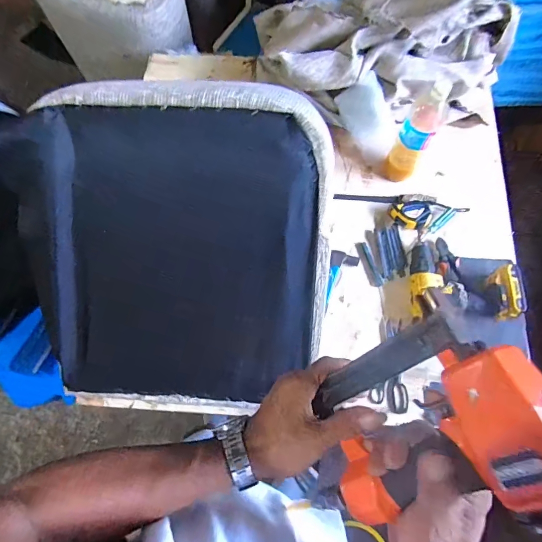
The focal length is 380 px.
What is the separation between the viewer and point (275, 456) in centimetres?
33.9

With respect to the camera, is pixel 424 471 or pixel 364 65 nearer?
pixel 424 471

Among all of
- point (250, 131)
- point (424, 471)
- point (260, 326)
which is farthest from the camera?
point (260, 326)

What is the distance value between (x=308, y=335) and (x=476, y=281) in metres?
0.48

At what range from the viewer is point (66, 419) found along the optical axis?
127.4 cm

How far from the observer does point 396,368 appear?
0.33m

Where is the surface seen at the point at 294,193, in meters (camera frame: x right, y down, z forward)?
(0.034, -0.114, 0.551)

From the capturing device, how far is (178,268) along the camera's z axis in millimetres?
666

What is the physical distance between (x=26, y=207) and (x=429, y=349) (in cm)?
59.9

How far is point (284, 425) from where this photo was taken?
1.152ft

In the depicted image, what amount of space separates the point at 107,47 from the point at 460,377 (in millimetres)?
1337

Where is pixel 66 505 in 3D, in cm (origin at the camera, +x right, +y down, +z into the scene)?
(-16.4, 18.8, 30.2)

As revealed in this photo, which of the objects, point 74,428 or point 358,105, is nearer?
point 358,105

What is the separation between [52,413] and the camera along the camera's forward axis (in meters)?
1.27

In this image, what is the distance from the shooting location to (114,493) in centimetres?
31.6

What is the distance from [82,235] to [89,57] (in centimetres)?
91.4

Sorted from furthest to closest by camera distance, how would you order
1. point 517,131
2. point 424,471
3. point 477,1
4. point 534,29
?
point 517,131
point 534,29
point 477,1
point 424,471

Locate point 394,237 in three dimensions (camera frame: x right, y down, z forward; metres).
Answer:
(0.290, -0.078, 0.885)

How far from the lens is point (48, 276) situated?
0.62 meters

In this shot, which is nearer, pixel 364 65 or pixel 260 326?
pixel 260 326

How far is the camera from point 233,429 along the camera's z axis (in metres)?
0.37

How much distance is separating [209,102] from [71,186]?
24.1 cm

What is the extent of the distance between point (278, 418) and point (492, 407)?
0.18 meters
